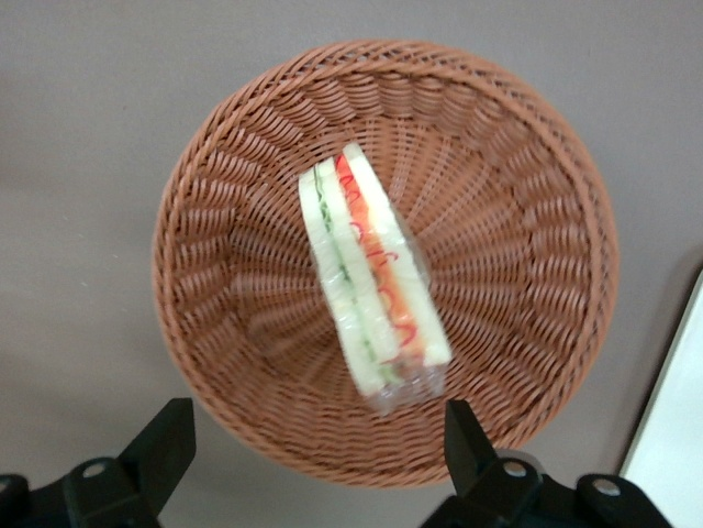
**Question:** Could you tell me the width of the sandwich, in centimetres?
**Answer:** 5.4 centimetres.

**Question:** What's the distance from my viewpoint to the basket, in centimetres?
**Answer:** 30.5 centimetres.

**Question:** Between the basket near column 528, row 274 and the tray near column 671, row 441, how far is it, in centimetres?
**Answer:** 19.5 centimetres.

